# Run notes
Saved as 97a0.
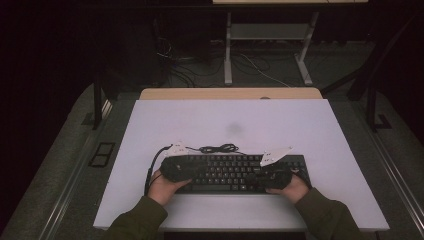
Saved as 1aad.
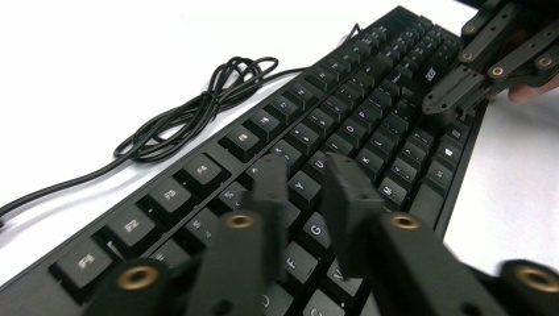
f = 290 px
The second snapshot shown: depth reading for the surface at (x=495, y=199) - 0.192 m
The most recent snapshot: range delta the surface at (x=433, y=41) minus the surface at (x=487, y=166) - 0.075 m
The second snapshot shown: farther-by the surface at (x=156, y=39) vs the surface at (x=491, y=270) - 0.069 m
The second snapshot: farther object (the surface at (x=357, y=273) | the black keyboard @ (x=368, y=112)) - The black keyboard @ (x=368, y=112)
